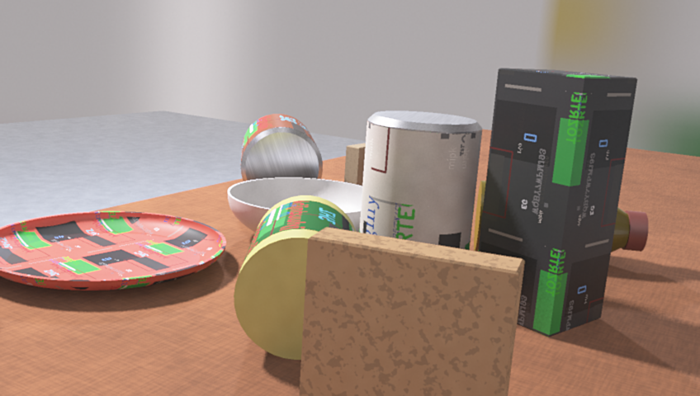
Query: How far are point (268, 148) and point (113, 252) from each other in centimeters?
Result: 19.2
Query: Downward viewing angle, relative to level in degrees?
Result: 13
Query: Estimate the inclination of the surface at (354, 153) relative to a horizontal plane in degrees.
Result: 90
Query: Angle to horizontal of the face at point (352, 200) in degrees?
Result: 61
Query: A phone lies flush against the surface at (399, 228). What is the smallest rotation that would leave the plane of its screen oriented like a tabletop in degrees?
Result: 90
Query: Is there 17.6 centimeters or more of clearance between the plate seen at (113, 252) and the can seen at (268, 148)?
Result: nope
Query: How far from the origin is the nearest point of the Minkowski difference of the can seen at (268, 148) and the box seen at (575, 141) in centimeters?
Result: 23.7
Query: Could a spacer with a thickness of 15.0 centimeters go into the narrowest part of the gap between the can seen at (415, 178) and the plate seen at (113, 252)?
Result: nope
